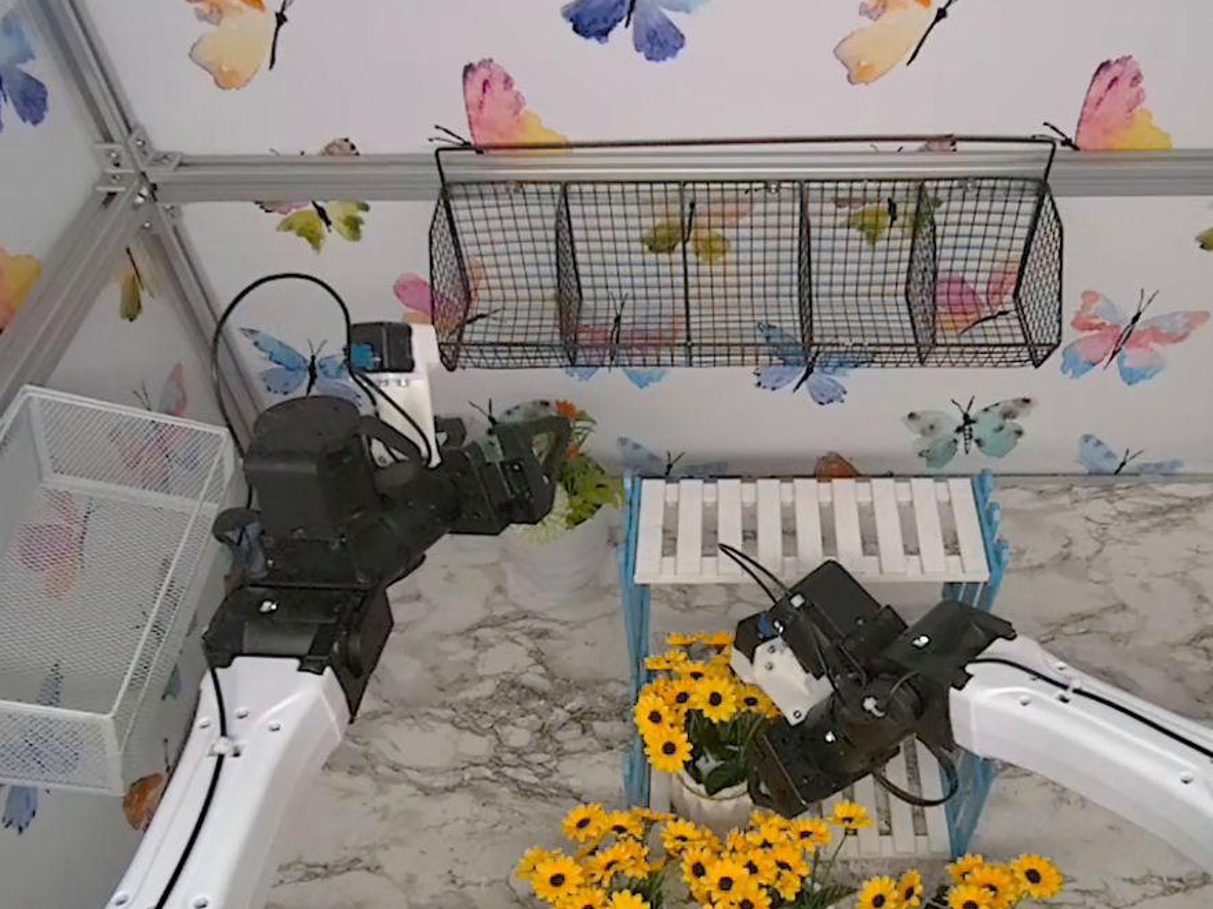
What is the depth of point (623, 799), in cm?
83.3
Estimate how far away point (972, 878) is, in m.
0.787
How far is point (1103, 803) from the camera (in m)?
0.556
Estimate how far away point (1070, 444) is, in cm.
124.0
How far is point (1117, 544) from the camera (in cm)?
117.8
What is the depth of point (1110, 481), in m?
1.252
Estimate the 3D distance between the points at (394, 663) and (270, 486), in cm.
54.9
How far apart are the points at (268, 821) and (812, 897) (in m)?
0.458
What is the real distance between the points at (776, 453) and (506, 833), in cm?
55.3
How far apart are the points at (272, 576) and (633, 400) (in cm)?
65.3
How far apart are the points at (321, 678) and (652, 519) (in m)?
0.339
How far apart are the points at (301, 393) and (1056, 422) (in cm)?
86.3
